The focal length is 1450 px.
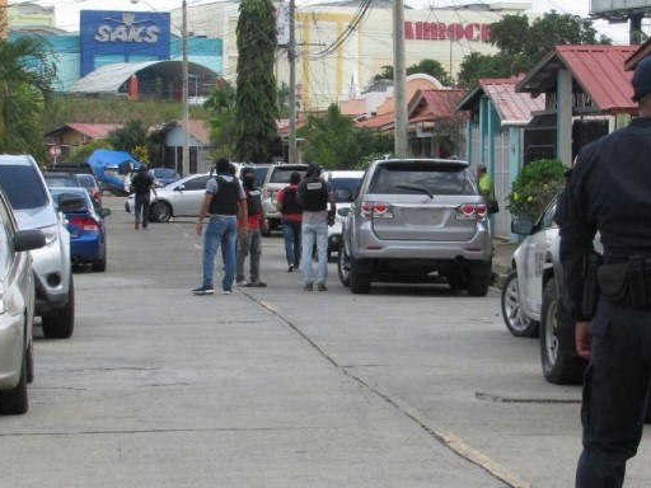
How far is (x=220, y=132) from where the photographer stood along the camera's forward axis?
70.1 metres

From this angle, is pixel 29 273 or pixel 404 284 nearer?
pixel 29 273

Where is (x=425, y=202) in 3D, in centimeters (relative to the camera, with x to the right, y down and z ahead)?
(127, -53, 1845)

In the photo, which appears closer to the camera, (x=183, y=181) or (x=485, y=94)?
(x=485, y=94)

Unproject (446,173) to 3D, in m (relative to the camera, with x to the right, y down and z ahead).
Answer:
(1.56, -0.91, 18.64)

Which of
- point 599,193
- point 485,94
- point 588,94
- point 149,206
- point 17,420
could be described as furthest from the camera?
point 149,206

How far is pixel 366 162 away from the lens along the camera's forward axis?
140ft

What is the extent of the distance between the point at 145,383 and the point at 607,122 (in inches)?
725

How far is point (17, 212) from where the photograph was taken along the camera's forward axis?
1481 centimetres

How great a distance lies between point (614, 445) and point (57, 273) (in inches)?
355

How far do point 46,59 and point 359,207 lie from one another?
1471 cm

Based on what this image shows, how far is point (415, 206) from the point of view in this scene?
1844 centimetres

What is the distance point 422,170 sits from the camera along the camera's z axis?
18.6m

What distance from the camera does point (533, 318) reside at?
12643mm

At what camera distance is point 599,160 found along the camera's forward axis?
217 inches

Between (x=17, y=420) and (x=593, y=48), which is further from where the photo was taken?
(x=593, y=48)

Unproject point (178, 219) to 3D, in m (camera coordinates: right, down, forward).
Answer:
(-4.80, -0.81, 47.56)

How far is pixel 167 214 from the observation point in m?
44.6

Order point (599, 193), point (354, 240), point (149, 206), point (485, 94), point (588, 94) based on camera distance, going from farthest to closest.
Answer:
1. point (149, 206)
2. point (485, 94)
3. point (588, 94)
4. point (354, 240)
5. point (599, 193)

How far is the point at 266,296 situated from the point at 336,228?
757 centimetres

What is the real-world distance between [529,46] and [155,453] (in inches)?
2621

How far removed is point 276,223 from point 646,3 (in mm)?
28658

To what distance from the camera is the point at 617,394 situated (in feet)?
17.7
